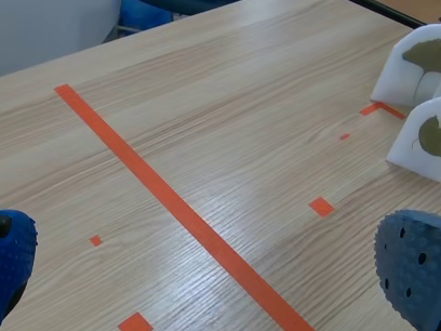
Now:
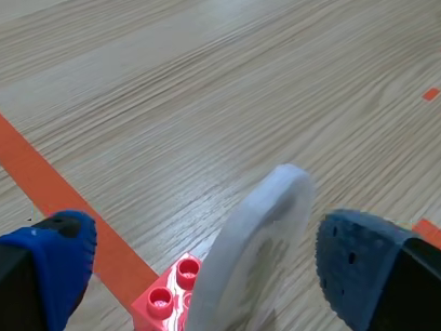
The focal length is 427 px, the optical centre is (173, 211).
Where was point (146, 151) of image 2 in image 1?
[189, 155]
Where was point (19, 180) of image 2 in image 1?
[127, 163]
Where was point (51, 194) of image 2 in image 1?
[143, 172]
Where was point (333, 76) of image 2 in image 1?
[293, 122]
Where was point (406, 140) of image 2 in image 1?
[324, 159]
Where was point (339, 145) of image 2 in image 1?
[288, 159]
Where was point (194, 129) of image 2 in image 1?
[214, 145]
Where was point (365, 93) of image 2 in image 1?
[308, 133]
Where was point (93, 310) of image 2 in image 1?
[165, 221]
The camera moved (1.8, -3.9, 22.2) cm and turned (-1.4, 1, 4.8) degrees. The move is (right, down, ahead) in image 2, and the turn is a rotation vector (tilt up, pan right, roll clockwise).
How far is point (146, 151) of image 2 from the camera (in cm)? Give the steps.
Same point in image 1: (189, 155)
Lens distortion: small
Without the rotation = (189, 155) rotated by (1.4, -1, -4.8) degrees = (176, 144)
Disparity in x = 176 - 146 = 30 px
Pixels from centre = 176 - 173 = 3 px
Depth = (focal length * move right - pixels from centre * move ahead) / disparity = (427 * 1.8 - 3 * 22.2) / 30 = (768.6 - 66.6) / 30 = 702 / 30 = 23.4 cm
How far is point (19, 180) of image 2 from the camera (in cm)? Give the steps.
Same point in image 1: (127, 163)
Lens distortion: small
Without the rotation = (127, 163) rotated by (1.4, -1, -4.8) degrees = (115, 157)
Disparity in x = 115 - 19 = 96 px
Pixels from centre = 115 - 173 = -58 px
Depth = (focal length * move right - pixels from centre * move ahead) / disparity = (427 * 1.8 - (-58) * 22.2) / 96 = (768.6 - (-1287.6)) / 96 = 2056.2 / 96 = 21.4 cm
